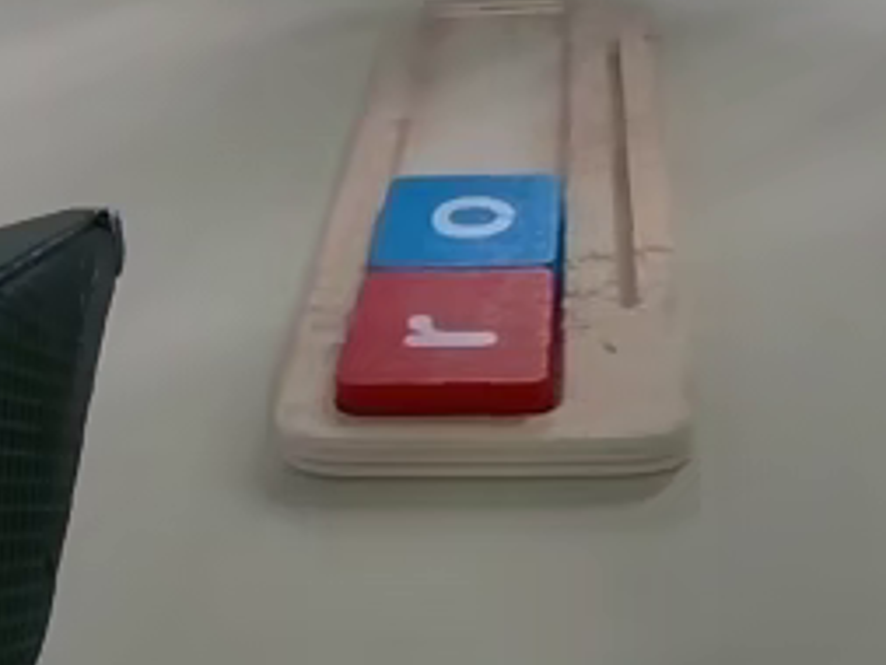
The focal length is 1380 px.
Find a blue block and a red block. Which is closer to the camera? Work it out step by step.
Blue block: pixel (439, 218), depth ≈ 24.0 cm
Red block: pixel (439, 348), depth ≈ 20.8 cm
Depths: 20.8 < 24.0
Answer: red block
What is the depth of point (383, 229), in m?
0.24
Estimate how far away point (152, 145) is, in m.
0.30
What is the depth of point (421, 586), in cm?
19.1
